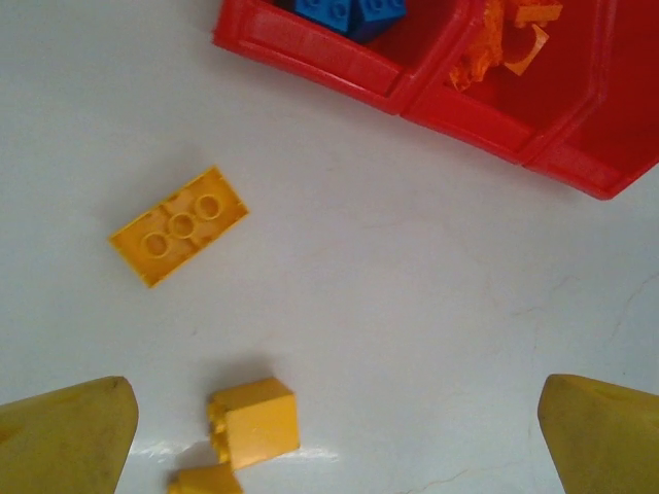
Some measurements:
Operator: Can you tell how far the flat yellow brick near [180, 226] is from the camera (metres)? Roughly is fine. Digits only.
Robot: 0.20
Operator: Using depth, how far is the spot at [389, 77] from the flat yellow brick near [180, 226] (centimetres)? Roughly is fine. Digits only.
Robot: 15
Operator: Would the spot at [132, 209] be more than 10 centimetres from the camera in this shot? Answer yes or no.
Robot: yes
